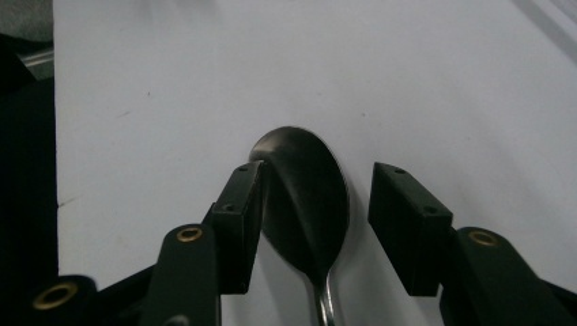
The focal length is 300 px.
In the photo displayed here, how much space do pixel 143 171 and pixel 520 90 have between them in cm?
16.5

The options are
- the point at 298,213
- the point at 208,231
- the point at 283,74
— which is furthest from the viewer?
the point at 283,74

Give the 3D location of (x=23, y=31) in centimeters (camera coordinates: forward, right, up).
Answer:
(103.3, -92.7, 46.1)

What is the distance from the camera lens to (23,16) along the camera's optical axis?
106.3cm

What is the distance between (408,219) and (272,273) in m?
0.052

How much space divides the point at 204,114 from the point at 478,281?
0.115 metres

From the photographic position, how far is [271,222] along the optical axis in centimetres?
8.9

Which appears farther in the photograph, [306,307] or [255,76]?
[255,76]

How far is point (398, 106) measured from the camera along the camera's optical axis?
12.8 centimetres

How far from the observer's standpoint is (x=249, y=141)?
0.408 feet

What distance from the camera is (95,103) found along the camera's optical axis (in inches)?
5.43

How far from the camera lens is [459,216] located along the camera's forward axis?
10.7 cm

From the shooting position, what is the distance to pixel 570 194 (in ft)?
0.353

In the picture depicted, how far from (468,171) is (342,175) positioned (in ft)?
0.185

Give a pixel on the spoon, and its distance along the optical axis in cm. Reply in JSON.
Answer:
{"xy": [306, 197], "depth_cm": 8.5}

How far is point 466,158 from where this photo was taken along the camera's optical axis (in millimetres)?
116

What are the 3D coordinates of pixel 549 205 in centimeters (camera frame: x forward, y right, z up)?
(10.6, 9.5, -1.6)

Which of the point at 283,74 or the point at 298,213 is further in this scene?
the point at 283,74
